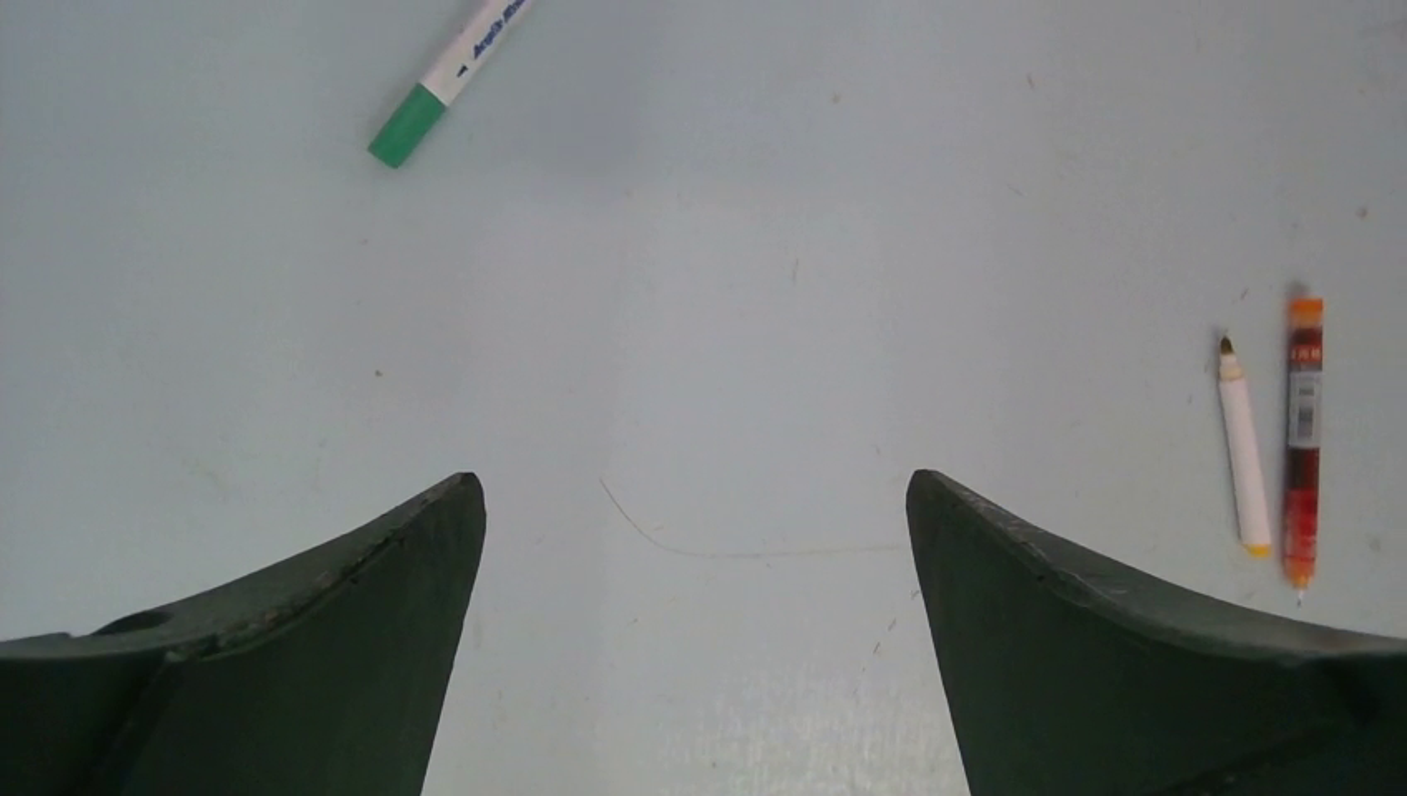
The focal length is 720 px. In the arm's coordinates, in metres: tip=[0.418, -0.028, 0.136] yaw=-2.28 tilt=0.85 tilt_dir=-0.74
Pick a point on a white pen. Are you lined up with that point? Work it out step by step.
White pen: at (1248, 480)
Spot straight below the gripper: (689, 435)
Gap right in the image: about 0.220 m
Gap up in the image: about -0.018 m
Image right, in the arm's axes = (cos(yaw), sin(yaw)) = (cos(-2.28), sin(-2.28)) = (-0.651, -0.759)
Image up, in the arm's axes = (-sin(yaw), cos(yaw)) = (0.759, -0.651)
Move = gap right * image right + gap up * image up = 0.220 * (-0.651, -0.759) + (-0.018) * (0.759, -0.651) = (-0.157, -0.155) m
New position = tip + move = (0.418, -0.028) + (-0.157, -0.155) = (0.261, -0.183) m
Distance to move = sqrt((-0.157)^2 + (-0.155)^2) = 0.221 m
Lined up (within 0.02 m)? 0.221 >= 0.02, so no
